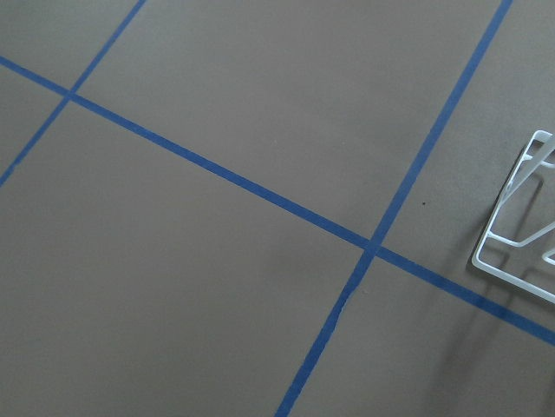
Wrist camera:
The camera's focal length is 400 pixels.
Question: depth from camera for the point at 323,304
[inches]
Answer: Approximately 13.5 in.

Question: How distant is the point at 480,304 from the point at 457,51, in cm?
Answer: roughly 24.8 cm

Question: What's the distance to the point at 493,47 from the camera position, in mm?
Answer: 397 mm.

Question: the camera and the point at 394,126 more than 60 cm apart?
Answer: no

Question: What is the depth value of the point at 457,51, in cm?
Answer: Looks like 40.2 cm.

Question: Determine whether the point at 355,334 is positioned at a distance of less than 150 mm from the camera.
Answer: no

